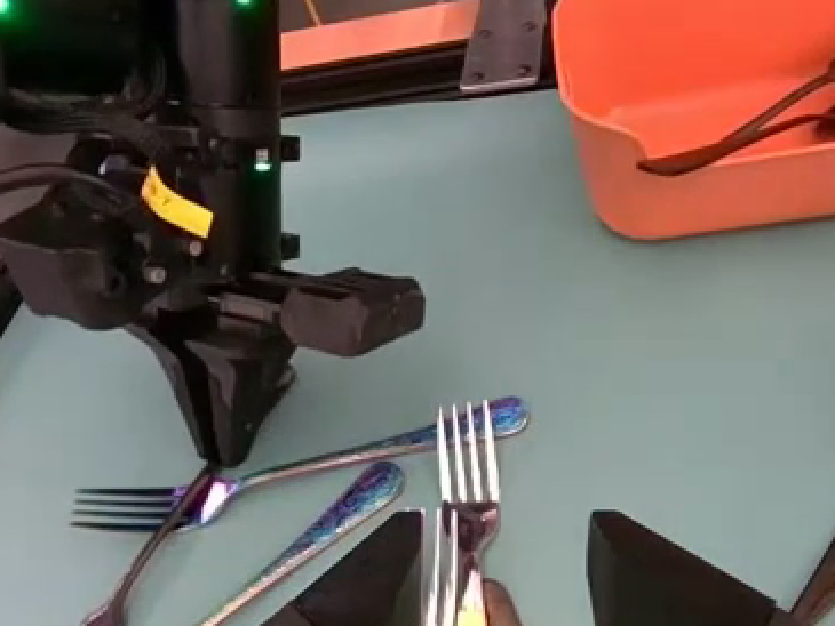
**Question:** Along the gripper's pointing direction, how far is the fingertip plane from the silver fork at x=131, y=508?
Options: 42.4 cm | 21.2 cm
**Answer:** 21.2 cm

**Question:** Which way must you shift to be aligned with the silver fork at x=131, y=508: left or right?
Options: right | left
**Answer:** left

